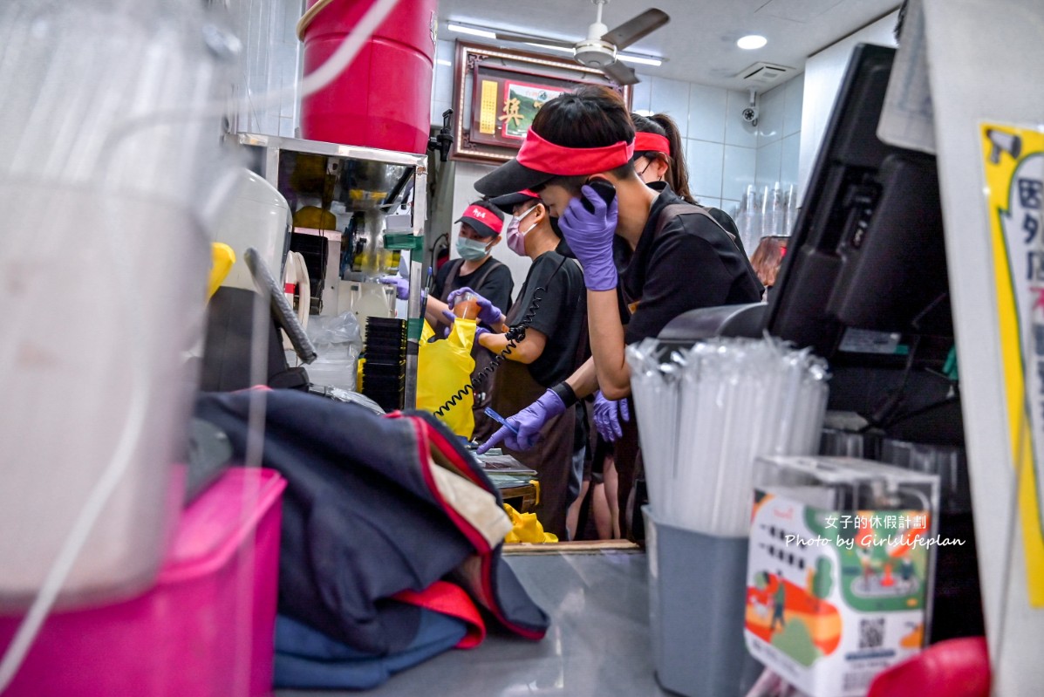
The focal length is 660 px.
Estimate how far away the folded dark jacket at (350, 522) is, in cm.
53.0
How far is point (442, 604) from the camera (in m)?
0.57
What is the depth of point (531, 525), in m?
1.04
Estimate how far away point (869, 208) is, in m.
0.56
